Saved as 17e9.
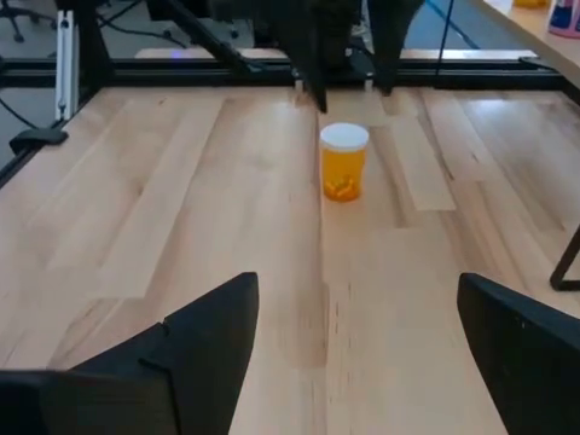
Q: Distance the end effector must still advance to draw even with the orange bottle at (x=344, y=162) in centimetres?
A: The remaining forward travel before the fingers are even with the orange bottle at (x=344, y=162) is 26.1 centimeters.
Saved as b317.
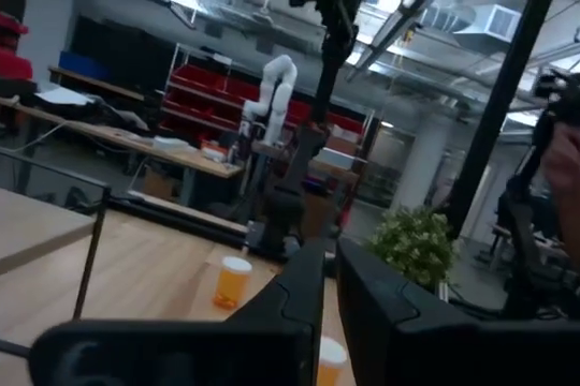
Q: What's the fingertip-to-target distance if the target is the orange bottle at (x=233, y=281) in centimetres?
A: The straight-line distance between the gripper tips and the orange bottle at (x=233, y=281) is 42.8 centimeters.
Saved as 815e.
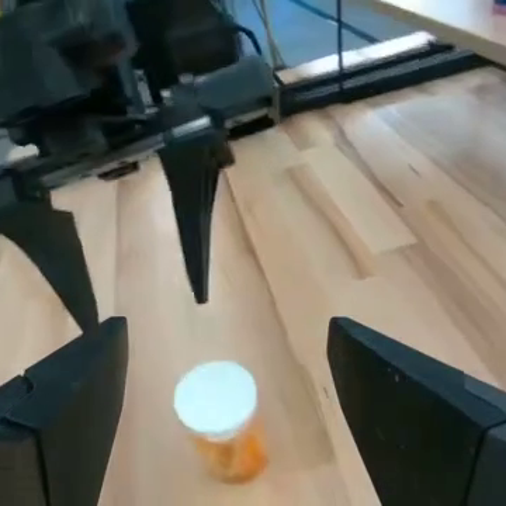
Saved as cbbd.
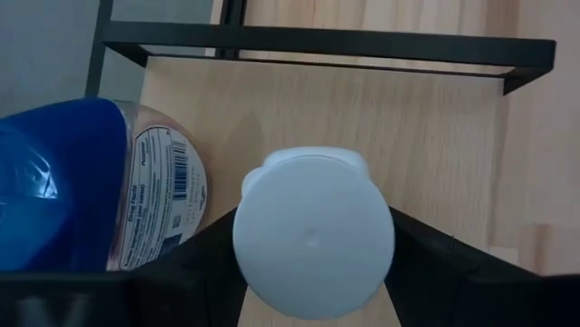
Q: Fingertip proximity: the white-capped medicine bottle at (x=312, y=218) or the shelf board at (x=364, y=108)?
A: Relative to the fingertips, the closer of the white-capped medicine bottle at (x=312, y=218) and the shelf board at (x=364, y=108) is the white-capped medicine bottle.
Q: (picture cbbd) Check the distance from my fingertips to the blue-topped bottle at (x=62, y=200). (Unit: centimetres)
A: The blue-topped bottle at (x=62, y=200) lies roughly 7.8 centimeters from the fingertips.
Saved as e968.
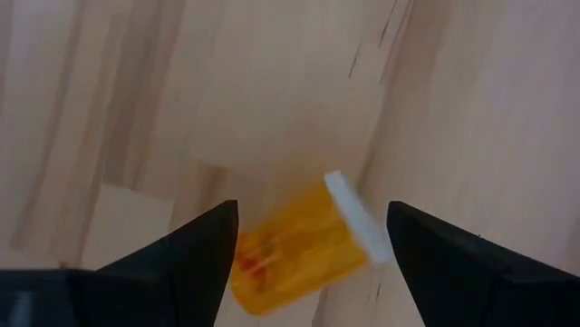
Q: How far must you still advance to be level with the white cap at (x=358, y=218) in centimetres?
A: Ignoring sideways offset, the white cap at (x=358, y=218) is ahead of the fingertips along the approach axis by 4.3 centimeters.
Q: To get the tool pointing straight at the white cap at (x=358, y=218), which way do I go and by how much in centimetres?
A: Pointing the fingers straight at the white cap at (x=358, y=218) calls for a shift of 2.6 centimeters to the right and 2.5 centimeters down.
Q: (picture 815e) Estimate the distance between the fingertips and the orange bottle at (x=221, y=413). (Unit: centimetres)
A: Measured from the fingertips, the orange bottle at (x=221, y=413) is 13.9 centimeters away.
